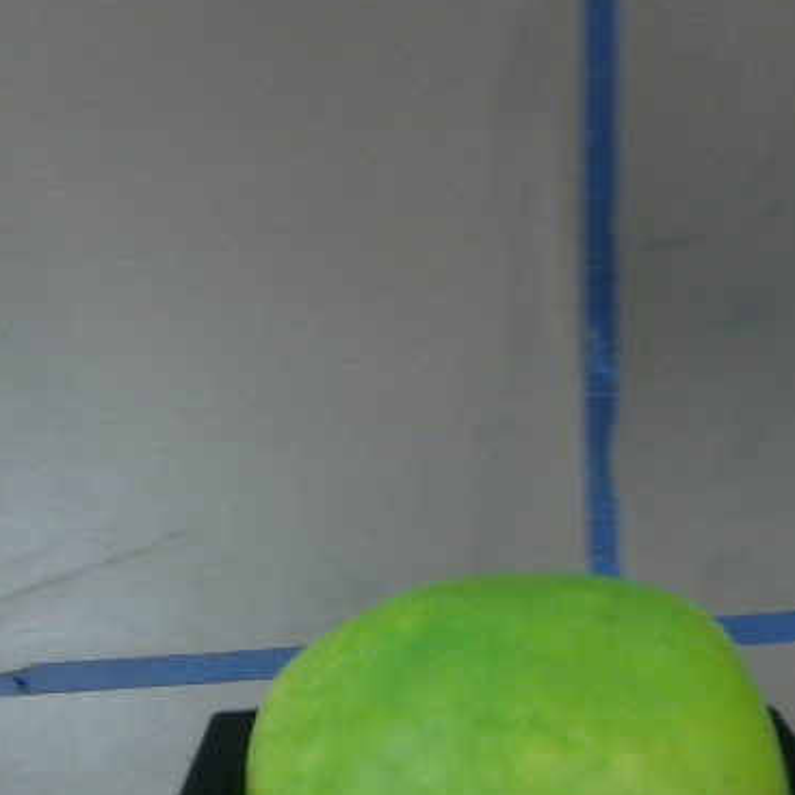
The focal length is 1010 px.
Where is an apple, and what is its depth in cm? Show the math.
Position in the image: (501, 741)
Endpoints: (252, 741), (776, 741)
Size in pixels = 776 − 252 = 524 px
Physical size ≈ 6.9 cm
Distance = focal length × physical size / size in pixels = 1010 × 6.9 / 524 = 13.3 cm
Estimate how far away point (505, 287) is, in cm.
29.2
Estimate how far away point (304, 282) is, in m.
0.290
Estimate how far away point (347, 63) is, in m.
0.281
